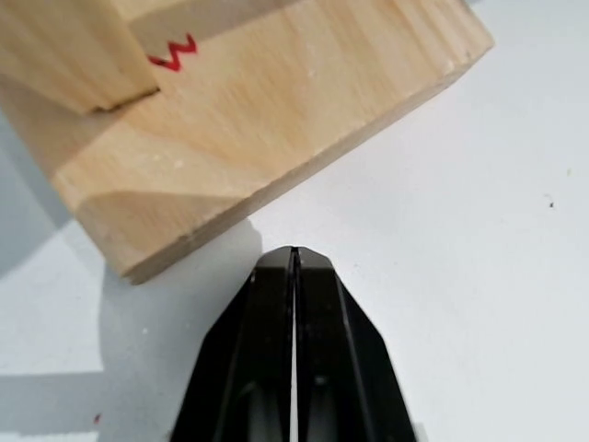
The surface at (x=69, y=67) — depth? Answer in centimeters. 6
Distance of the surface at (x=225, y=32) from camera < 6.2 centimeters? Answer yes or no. No
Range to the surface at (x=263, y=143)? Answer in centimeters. 9
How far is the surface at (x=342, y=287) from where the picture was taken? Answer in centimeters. 7
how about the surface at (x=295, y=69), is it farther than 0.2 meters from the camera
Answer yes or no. No
